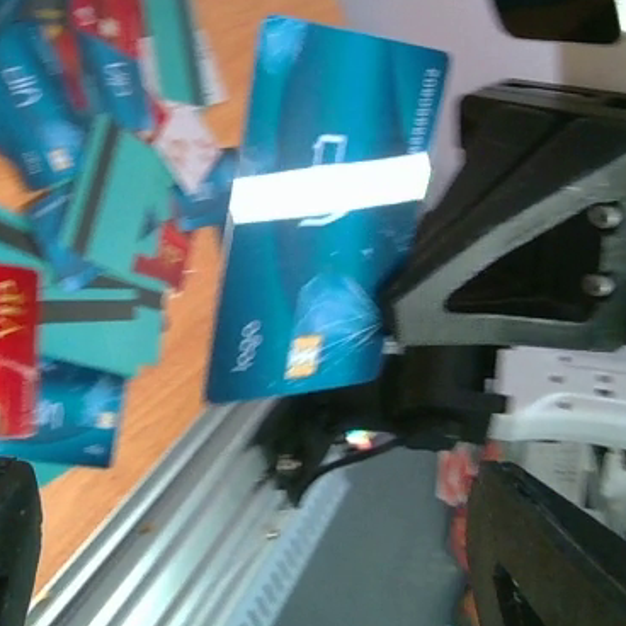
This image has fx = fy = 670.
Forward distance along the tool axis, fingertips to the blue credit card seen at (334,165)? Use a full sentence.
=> Projected onto the approach axis, the distance from the fingertips to the blue credit card seen at (334,165) comes to 6.7 centimetres.
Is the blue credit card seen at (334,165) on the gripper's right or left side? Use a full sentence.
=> To bring the tool in line with the blue credit card seen at (334,165), nudge it right.
